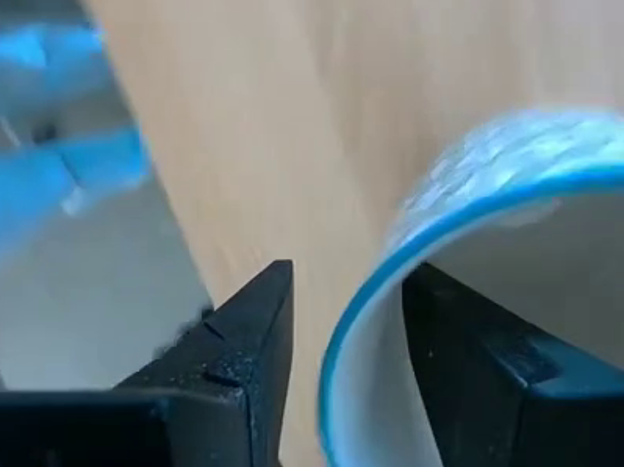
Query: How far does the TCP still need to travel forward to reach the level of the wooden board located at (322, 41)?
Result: about 7.9 cm
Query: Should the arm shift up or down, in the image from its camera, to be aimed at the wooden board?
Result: up
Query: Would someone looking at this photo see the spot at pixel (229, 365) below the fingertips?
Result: yes
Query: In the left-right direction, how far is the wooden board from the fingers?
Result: left 0.7 cm
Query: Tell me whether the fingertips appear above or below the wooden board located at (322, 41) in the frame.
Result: below
